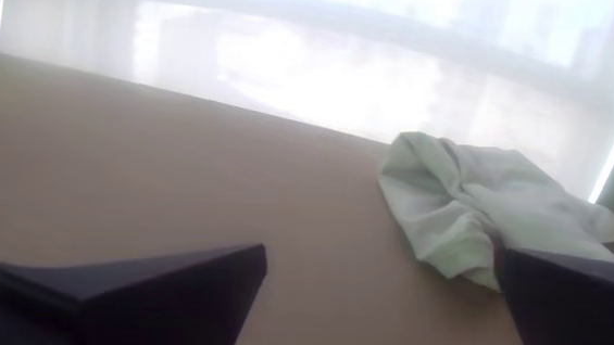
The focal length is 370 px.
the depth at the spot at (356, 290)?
26.9 centimetres
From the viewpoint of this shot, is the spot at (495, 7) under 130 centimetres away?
Yes
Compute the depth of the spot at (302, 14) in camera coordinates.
70.9 centimetres
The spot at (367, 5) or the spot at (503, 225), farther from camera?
The spot at (367, 5)
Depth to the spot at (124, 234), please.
27.5 centimetres
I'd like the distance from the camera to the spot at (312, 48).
73.3 centimetres
